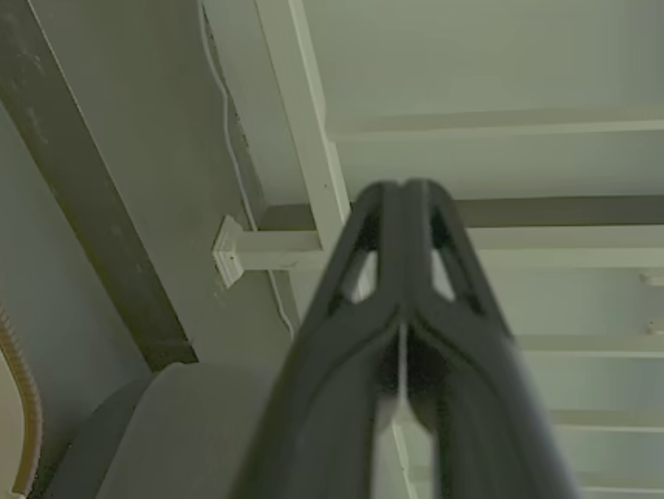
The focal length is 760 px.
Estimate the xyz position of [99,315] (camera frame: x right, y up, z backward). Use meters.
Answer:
(-0.266, -0.073, -0.894)

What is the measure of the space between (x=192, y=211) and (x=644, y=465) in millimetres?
966

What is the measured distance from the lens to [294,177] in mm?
1180

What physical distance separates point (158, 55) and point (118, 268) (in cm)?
25.1

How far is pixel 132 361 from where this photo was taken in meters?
0.972

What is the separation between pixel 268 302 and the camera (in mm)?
1245

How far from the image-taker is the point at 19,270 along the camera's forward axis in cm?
75.8

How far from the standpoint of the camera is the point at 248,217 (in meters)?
1.138

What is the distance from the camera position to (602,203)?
3.939 feet

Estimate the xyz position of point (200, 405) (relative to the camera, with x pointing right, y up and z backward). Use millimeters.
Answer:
(-128, -150, -766)

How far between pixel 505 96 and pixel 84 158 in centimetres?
63.3

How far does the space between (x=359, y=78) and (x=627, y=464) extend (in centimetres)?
86.1

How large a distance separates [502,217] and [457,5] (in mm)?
390

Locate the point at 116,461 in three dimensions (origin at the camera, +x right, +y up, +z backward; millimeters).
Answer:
(-198, -193, -732)

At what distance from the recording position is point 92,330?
88.2 centimetres

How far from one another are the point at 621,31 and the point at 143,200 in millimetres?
683

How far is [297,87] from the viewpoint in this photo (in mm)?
823

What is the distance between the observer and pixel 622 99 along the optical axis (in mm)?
1081
